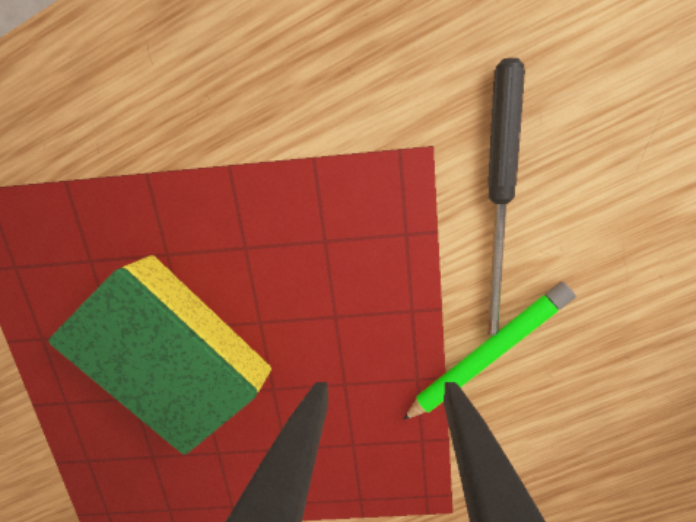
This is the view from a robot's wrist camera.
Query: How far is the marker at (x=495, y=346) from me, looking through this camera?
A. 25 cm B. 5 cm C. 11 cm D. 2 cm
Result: A.
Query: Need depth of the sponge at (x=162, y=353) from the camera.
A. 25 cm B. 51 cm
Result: A.
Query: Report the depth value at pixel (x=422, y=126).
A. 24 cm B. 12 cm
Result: A.
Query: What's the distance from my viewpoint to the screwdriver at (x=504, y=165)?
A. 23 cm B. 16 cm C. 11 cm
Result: A.
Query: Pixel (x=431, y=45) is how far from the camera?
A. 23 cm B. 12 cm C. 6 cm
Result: A.
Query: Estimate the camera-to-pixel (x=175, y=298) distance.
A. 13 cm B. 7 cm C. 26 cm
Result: C.
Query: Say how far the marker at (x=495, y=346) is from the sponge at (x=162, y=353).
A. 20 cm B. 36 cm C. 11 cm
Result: A.
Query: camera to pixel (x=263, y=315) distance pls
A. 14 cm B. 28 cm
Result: B.
